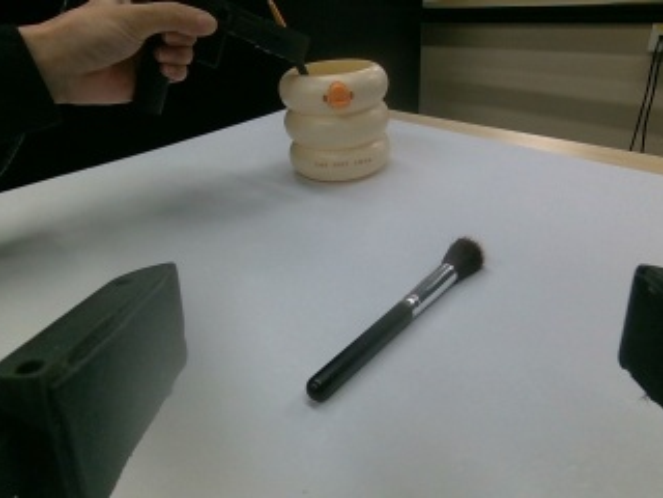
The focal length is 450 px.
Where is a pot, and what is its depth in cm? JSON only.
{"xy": [336, 115], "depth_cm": 39.7}
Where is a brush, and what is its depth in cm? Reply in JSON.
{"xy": [392, 320], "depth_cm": 24.3}
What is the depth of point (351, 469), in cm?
18.2
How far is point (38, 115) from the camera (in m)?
0.327
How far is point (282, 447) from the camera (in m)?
0.194
